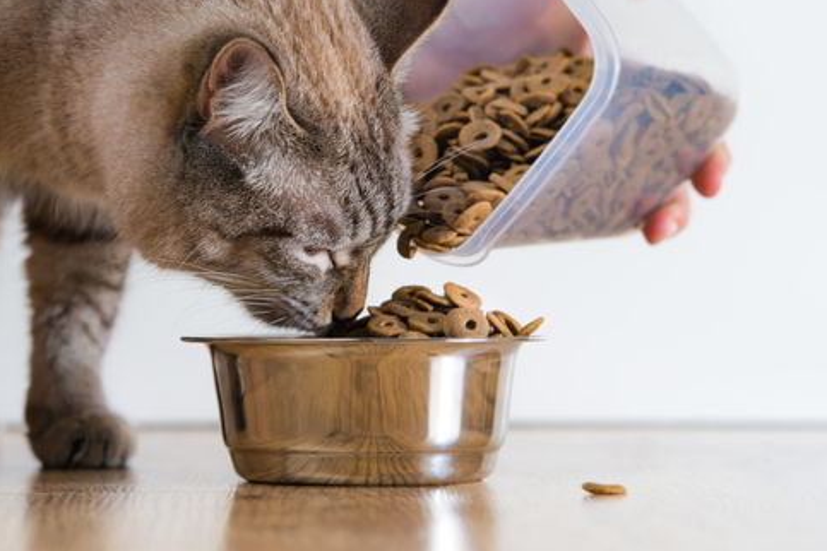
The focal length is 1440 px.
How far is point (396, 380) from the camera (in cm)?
50.8
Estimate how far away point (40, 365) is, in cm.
68.5
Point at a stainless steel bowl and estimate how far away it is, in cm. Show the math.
Position in the image: (362, 406)
Edges: (221, 406), (505, 409)
Span in pixels = √((505 - 221)² + (409 - 406)²) = 284 px
Actual span ≈ 10.2 cm
Distance from the camera = focal length × actual span / span in pixels = 1440 × 10.2 / 284 = 51.7 cm
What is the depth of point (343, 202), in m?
0.560
